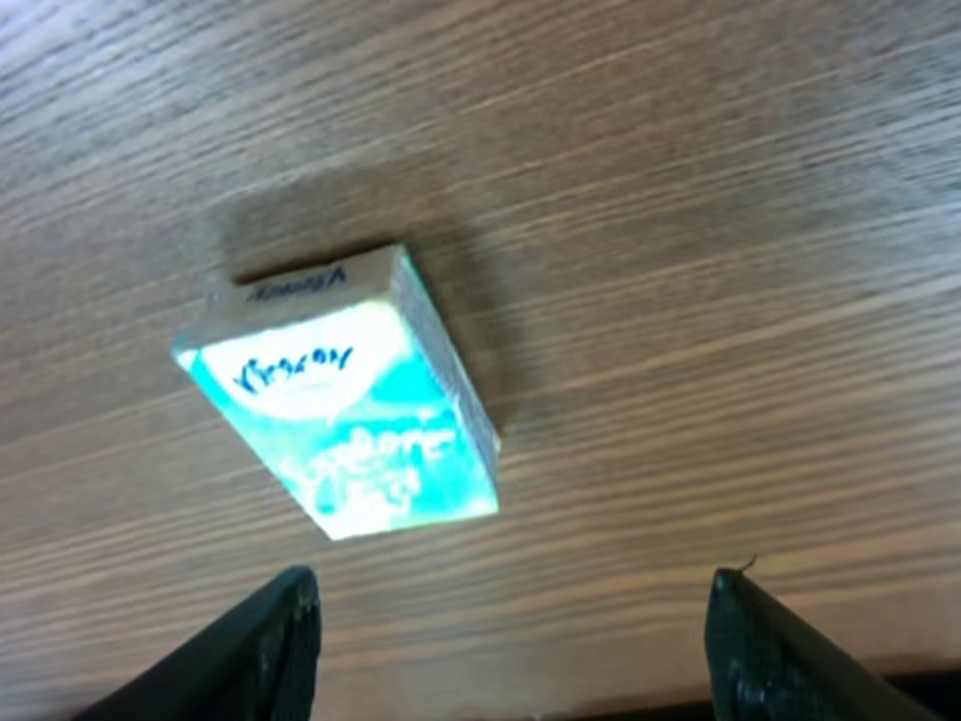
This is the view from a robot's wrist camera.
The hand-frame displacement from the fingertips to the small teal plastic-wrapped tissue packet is 4.0 centimeters to the left, 1.4 centimeters up and 5.2 centimeters forward.
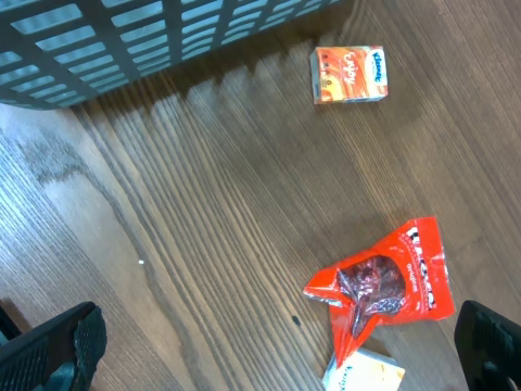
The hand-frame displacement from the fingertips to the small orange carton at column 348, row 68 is 6.9 centimeters to the right, 3.2 centimeters up and 30.0 centimeters forward.
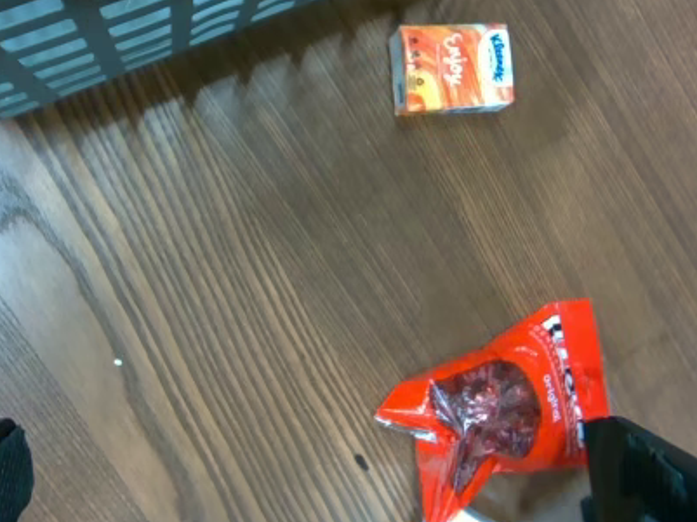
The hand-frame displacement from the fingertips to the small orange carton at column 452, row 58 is 8.9 centimeters to the right, 2.5 centimeters up and 29.7 centimeters forward.
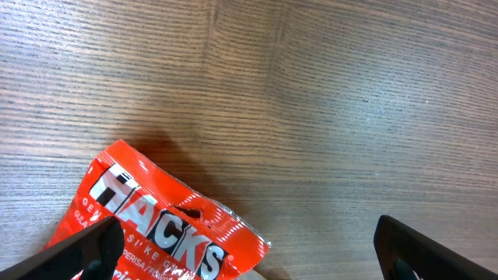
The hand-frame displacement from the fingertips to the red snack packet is 3.1 centimeters to the left, 4.0 centimeters down and 3.0 centimeters forward.
